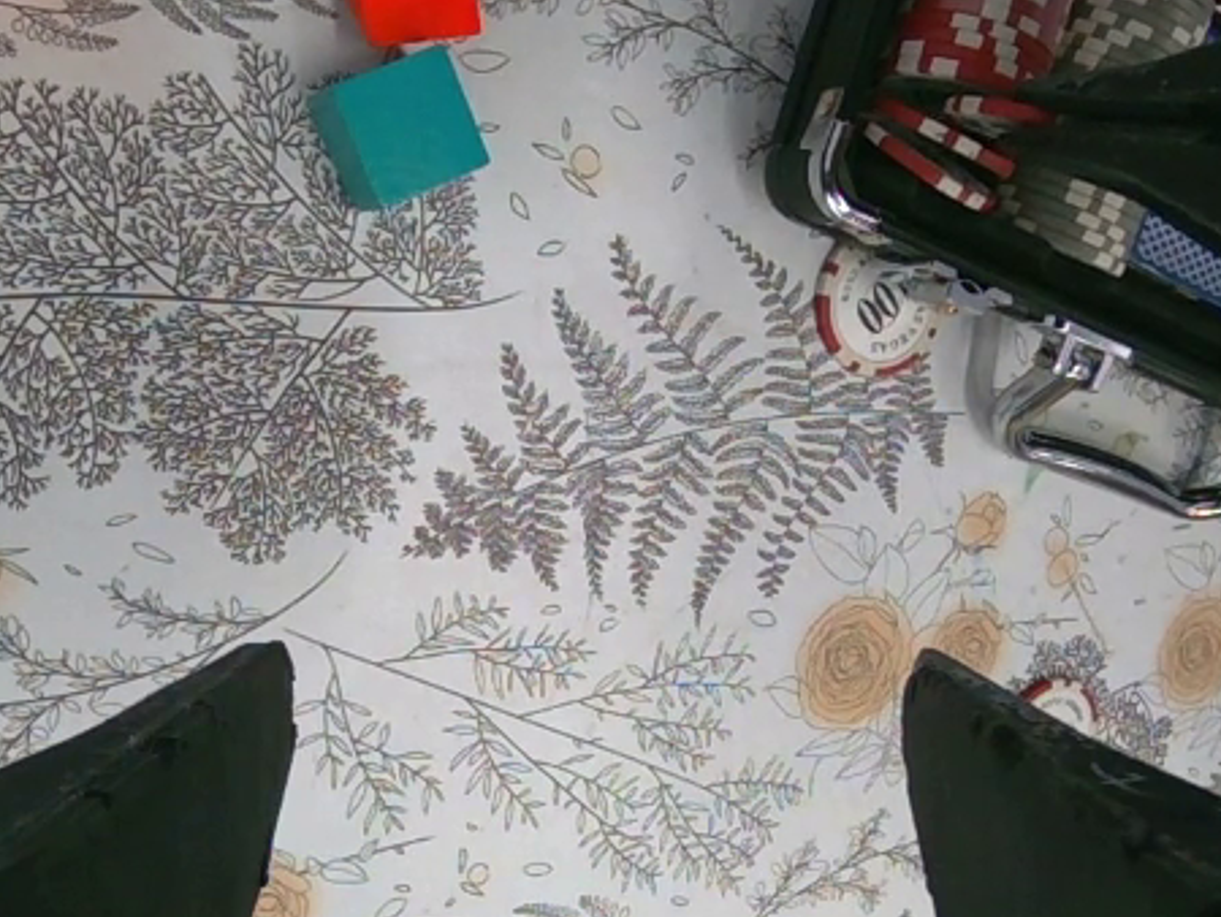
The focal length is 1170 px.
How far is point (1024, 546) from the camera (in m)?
0.355
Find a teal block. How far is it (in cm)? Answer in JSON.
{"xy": [394, 126], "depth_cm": 22.7}
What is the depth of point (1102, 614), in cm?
37.6
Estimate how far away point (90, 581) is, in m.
0.247
